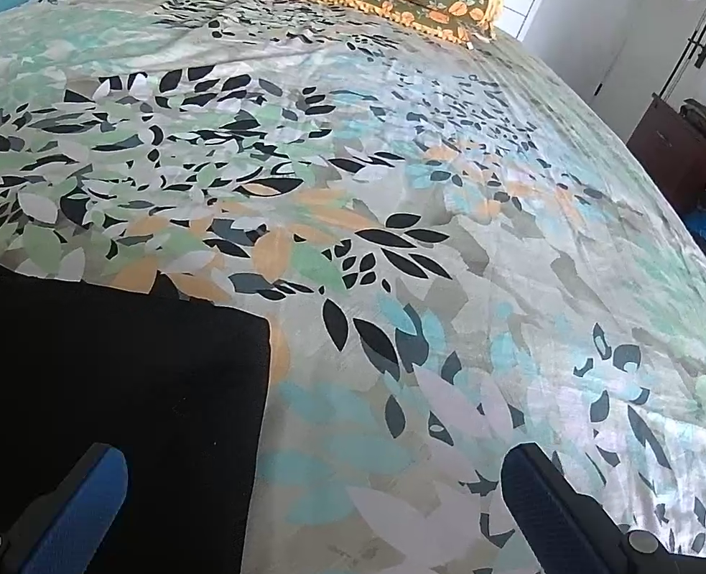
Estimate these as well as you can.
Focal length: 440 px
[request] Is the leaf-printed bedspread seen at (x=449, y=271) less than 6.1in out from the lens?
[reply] no
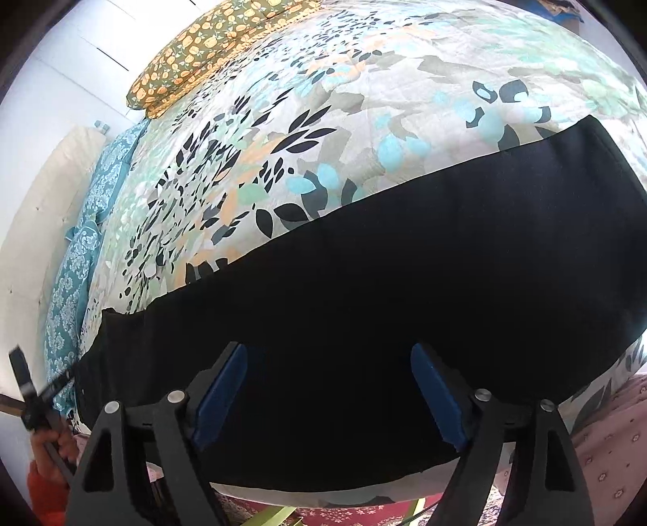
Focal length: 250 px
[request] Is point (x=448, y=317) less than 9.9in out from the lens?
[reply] yes
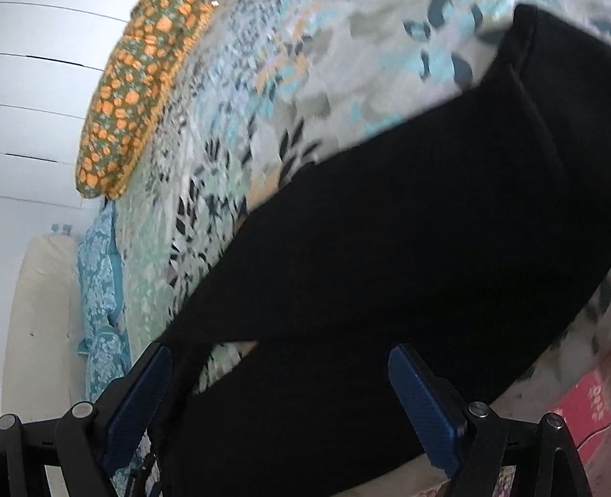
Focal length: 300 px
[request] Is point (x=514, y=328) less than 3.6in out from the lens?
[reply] no
